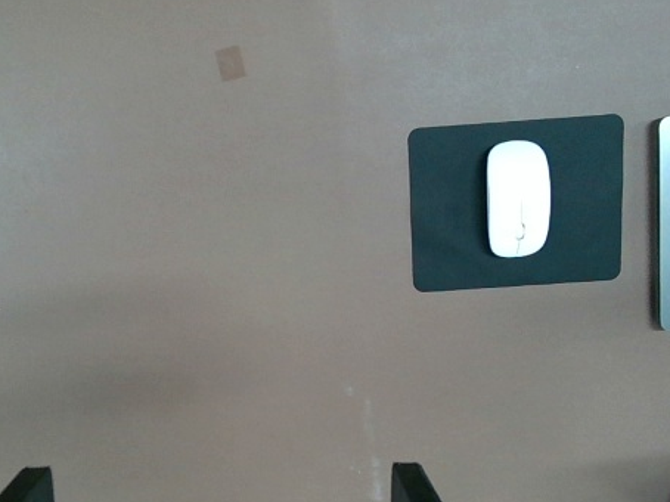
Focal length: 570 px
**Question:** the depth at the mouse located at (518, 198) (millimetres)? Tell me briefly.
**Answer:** I'd estimate 543 mm.

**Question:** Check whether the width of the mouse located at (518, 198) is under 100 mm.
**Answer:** yes

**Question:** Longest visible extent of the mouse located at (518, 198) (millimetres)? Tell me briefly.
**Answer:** I'd say 110 mm.

